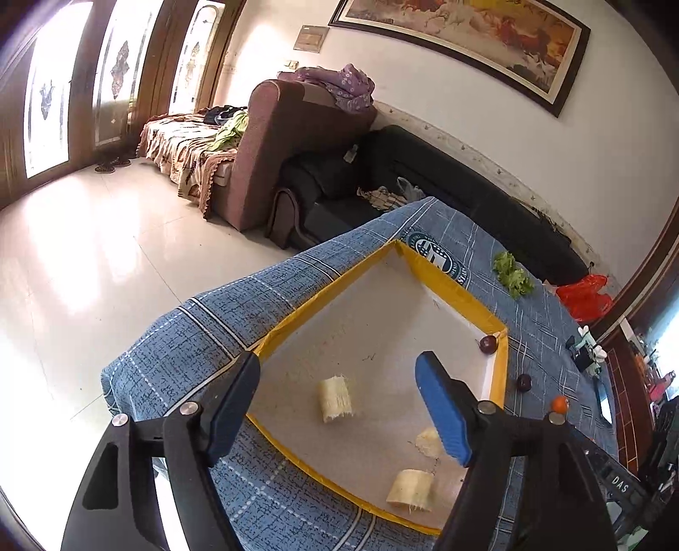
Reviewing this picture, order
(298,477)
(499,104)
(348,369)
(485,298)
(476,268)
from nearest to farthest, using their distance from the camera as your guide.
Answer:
(298,477), (348,369), (485,298), (476,268), (499,104)

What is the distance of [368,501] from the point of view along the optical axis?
150 millimetres

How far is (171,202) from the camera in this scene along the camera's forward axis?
1451 mm

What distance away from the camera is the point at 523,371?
1.109ft

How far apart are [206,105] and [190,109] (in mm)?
206

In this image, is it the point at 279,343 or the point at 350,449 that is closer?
the point at 350,449

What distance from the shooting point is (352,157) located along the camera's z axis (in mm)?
1503

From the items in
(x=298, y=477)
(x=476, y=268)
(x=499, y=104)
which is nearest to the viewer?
(x=298, y=477)

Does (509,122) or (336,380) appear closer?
(336,380)

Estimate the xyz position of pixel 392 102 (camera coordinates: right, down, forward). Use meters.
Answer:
(0.394, -1.332, 1.530)

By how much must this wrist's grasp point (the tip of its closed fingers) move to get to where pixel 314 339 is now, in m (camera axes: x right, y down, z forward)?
(-0.022, 0.017, 0.115)

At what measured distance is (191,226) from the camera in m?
1.374

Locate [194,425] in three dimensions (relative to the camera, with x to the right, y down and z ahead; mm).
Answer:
(-44, 43, 63)

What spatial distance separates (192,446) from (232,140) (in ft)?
5.999

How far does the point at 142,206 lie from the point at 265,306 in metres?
1.739

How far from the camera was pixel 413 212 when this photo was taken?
0.569 m

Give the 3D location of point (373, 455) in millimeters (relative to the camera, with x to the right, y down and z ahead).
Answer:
(29, 141, 181)

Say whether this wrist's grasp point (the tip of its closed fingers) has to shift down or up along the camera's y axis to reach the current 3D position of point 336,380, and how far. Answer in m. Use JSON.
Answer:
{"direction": "down", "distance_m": 0.039}

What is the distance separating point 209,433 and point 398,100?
6.720 ft

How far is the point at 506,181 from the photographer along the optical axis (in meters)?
1.368

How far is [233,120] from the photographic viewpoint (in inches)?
59.45

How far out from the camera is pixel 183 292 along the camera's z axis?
1.063 m

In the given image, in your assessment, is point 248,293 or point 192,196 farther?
point 192,196

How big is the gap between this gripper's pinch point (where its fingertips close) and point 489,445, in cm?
8.8

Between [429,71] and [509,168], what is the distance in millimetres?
866

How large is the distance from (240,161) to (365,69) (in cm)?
126.4

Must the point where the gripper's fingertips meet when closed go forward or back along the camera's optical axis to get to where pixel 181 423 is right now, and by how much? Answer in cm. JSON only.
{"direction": "back", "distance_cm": 7.0}
